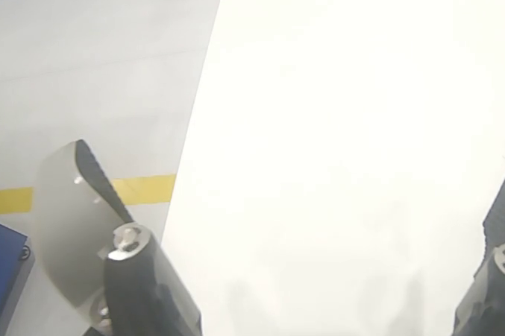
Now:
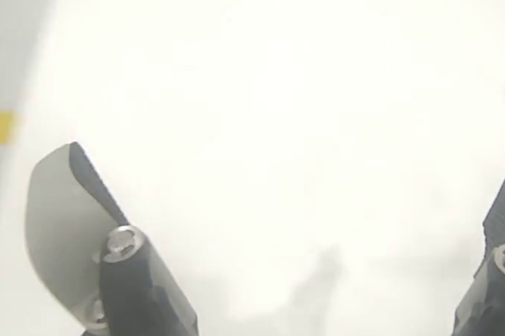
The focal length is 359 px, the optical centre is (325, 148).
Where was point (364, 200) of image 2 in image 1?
hidden
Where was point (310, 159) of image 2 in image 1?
[439, 183]
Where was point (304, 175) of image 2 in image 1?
[434, 201]
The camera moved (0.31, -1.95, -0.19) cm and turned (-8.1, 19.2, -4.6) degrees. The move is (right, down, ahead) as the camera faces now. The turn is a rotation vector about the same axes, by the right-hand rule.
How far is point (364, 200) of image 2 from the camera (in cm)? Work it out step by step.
In image 1: hidden, so can't triangulate
Depth by eye ≈ 30.3 cm
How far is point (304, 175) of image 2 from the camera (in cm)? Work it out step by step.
In image 1: (434, 201)
Lens distortion: small
Without the rotation = (434, 201) rotated by (8.1, -19.2, 4.6) degrees = (308, 152)
Disparity in y = 152 − 175 = -23 px
Pixels from centre = 152 − 148 = 4 px
Depth = (focal length × move down − pixels from centre × move ahead) / disparity = (359 × (-1.95) − 4 × (-0.19)) / (-23) = (-700.05 − (-0.76)) / (-23) = -699.29 / (-23) = 30.4 cm
